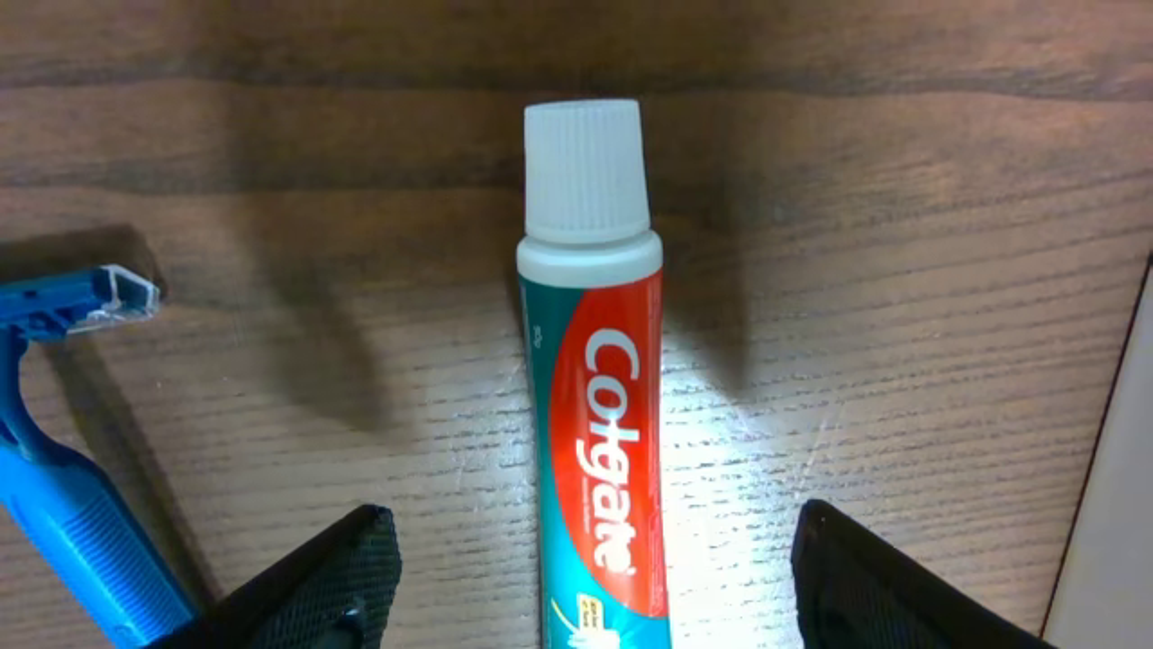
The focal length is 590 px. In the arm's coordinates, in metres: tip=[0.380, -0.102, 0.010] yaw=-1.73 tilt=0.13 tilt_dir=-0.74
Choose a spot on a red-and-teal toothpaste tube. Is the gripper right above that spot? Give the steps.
Red-and-teal toothpaste tube: at (599, 449)
Where the gripper would land: (574, 523)
Offset right in the picture ≈ 0.004 m
Offset up in the picture ≈ 0.015 m
Picture right, in the arm's axes = (cos(yaw), sin(yaw)) = (cos(-1.73), sin(-1.73)) = (-0.159, -0.987)
Picture up, in the arm's axes = (-sin(yaw), cos(yaw)) = (0.987, -0.159)
Move = offset right × picture right + offset up × picture up = 0.004 × (-0.159, -0.987) + 0.015 × (0.987, -0.159) = (0.014, -0.006) m
Goal = tip + move = (0.380, -0.102) + (0.014, -0.006) = (0.394, -0.108) m
Length of the move = √(0.014² + (-0.006)²) = 0.015 m
Lined up (within 0.02 m)? 0.015 < 0.02, so yes
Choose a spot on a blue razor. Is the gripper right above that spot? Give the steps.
Blue razor: at (74, 471)
Where the gripper would land: (574, 523)
Offset right in the picture ≈ -0.081 m
Offset up in the picture ≈ 0.008 m
Picture right, in the arm's axes = (cos(yaw), sin(yaw)) = (cos(-1.73), sin(-1.73)) = (-0.159, -0.987)
Picture up, in the arm's axes = (-sin(yaw), cos(yaw)) = (0.987, -0.159)
Move = offset right × picture right + offset up × picture up = -0.081 × (-0.159, -0.987) + 0.008 × (0.987, -0.159) = (0.021, 0.079) m
Goal = tip + move = (0.380, -0.102) + (0.021, 0.079) = (0.401, -0.023) m
Length of the move = √(0.021² + 0.079²) = 0.082 m
Lined up (within 0.02 m)? 0.082 ≥ 0.02, so no
